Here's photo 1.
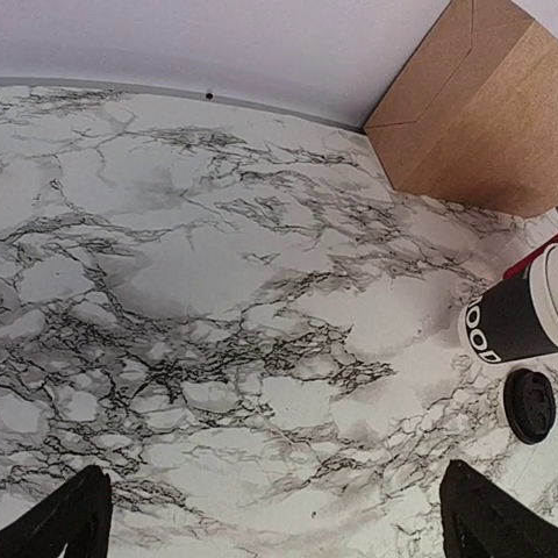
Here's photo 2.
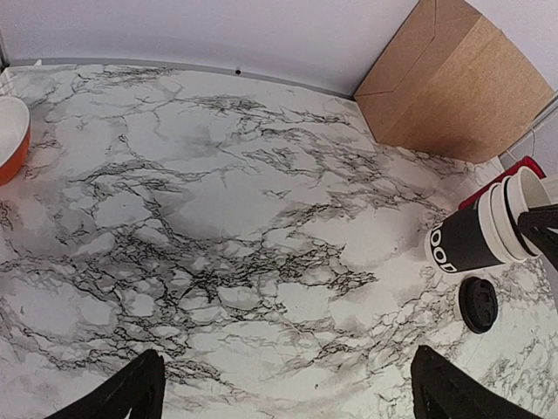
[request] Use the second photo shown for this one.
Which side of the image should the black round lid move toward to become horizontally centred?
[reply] left
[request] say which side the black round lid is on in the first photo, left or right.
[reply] right
